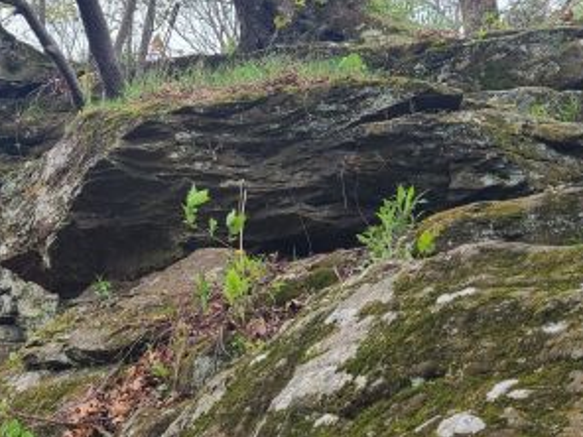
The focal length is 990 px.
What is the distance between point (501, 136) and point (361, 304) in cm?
379

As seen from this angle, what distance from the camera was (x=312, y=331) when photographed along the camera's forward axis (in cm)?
370

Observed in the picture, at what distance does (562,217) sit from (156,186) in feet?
9.99

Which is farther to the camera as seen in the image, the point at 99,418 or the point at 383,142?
the point at 383,142

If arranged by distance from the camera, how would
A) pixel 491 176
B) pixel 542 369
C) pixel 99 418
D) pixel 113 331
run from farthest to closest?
pixel 491 176, pixel 113 331, pixel 99 418, pixel 542 369

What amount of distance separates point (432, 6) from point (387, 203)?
8.47 meters

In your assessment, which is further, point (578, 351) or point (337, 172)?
point (337, 172)

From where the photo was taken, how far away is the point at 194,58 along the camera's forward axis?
11.1 metres

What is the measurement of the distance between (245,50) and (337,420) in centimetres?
872

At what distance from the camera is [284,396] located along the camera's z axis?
10.8ft

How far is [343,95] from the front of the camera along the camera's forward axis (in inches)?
294

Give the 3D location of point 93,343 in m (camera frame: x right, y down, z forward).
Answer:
(-1.13, 0.72, 5.57)

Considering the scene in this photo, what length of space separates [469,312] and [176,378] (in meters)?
1.96

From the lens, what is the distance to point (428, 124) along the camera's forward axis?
713 cm

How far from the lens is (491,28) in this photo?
36.6 ft

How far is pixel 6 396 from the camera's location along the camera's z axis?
18.6 feet

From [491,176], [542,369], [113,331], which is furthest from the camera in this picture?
[491,176]

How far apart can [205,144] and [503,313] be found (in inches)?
179

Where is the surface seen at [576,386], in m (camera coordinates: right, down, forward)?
(0.70, 0.42, 2.57)

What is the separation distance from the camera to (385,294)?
11.7 feet

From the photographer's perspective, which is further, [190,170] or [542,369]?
[190,170]

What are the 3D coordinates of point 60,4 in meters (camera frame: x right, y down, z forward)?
(-3.68, -3.42, 15.46)

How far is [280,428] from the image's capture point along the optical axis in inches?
124
